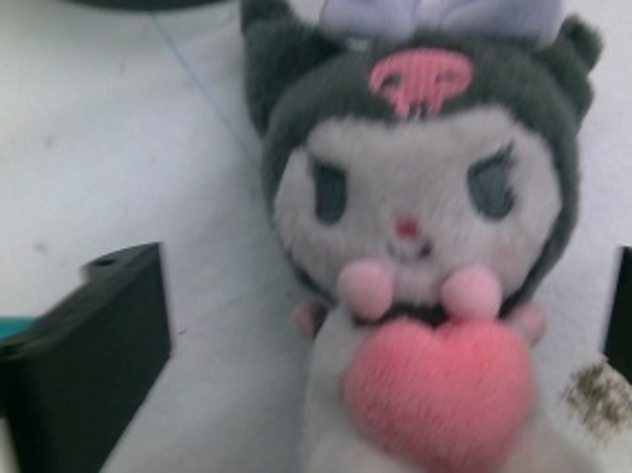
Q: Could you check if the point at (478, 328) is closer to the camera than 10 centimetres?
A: Yes.
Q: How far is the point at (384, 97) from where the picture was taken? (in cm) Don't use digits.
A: Nine centimetres.
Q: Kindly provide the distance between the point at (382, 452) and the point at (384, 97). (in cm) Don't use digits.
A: Six centimetres.
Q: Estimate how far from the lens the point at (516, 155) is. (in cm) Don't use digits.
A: Eight centimetres.
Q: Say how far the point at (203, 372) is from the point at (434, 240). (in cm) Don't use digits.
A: Seven centimetres.
